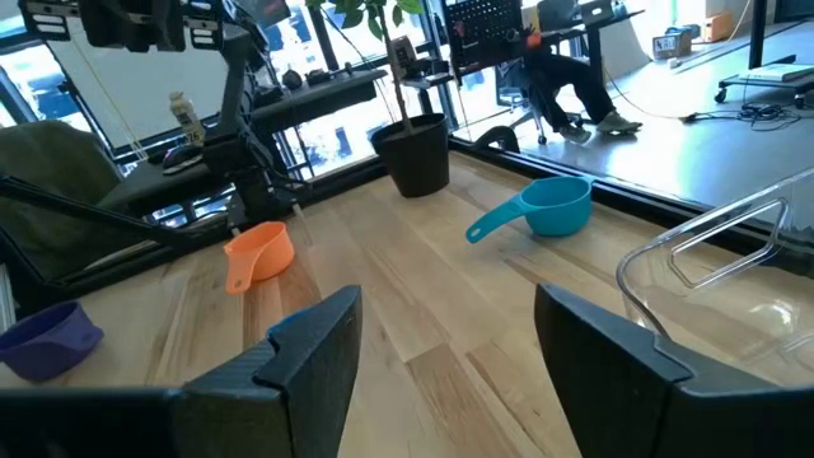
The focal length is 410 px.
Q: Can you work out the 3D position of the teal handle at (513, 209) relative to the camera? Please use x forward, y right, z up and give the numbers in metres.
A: 0.418, 0.101, 0.022
